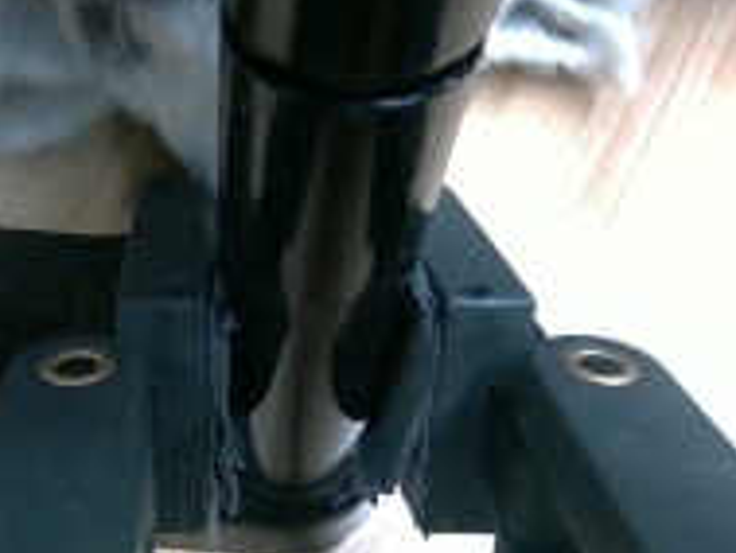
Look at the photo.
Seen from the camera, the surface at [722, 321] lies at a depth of 13.7 centimetres.
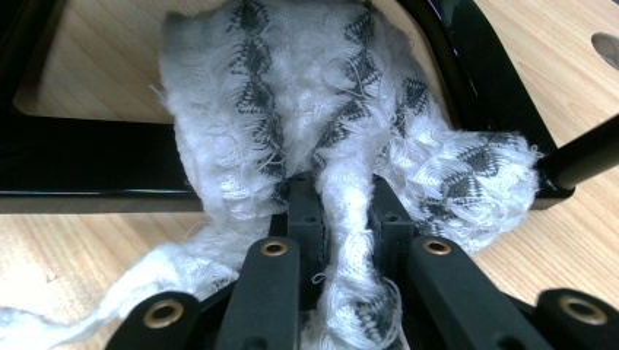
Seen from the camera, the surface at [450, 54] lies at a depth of 17.4 centimetres.
